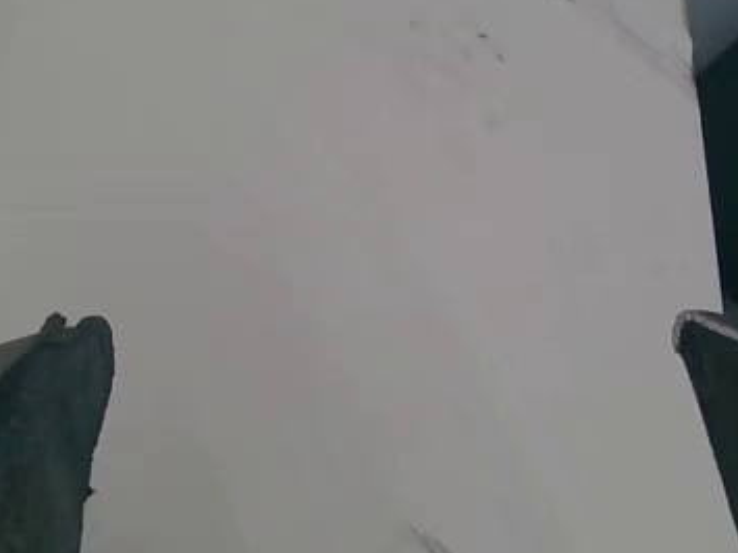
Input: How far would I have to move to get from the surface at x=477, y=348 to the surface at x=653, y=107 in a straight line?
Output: 26.0 cm
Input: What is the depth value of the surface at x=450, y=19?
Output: 37.0 cm
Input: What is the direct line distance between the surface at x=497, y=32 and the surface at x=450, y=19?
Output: 3.3 cm
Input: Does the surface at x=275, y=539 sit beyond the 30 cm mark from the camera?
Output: No
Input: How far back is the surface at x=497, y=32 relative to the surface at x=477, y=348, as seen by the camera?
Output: 13.1 cm
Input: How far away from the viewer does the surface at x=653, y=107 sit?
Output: 45.6 cm
